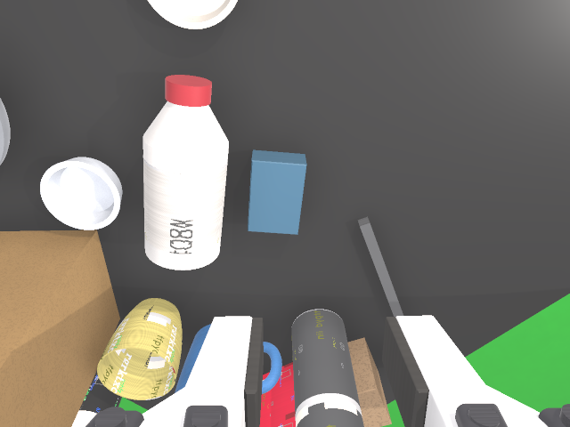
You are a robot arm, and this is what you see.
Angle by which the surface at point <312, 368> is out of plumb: 0 degrees
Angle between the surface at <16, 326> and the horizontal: 90 degrees
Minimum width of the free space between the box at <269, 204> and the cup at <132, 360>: 11.5 cm
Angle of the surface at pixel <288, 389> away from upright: 0 degrees
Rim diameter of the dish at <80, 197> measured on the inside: 5.1 cm
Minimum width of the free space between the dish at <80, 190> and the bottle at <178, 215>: 2.4 cm
